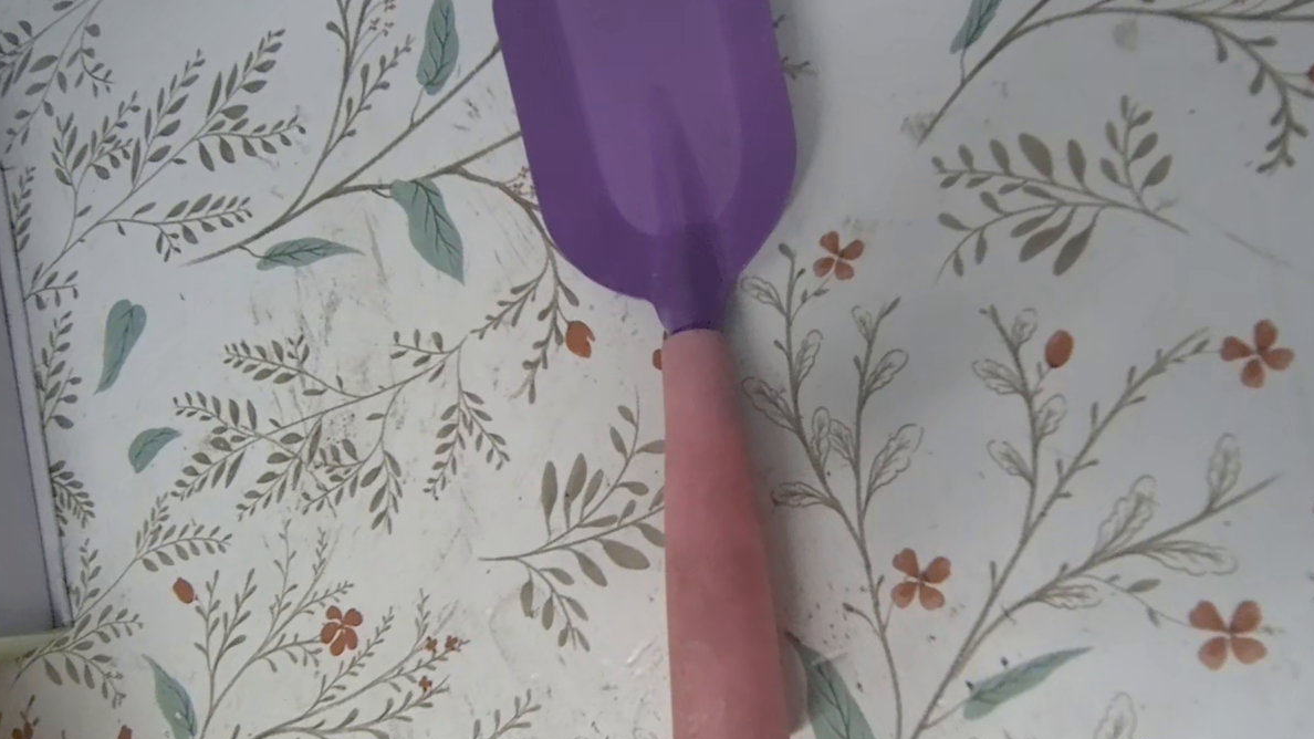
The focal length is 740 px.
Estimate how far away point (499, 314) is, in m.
0.214
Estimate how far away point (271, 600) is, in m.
0.228
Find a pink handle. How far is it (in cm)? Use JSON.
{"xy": [723, 628], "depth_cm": 15.7}
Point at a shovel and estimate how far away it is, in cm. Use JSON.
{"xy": [635, 24], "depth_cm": 18.9}
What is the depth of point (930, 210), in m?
0.180
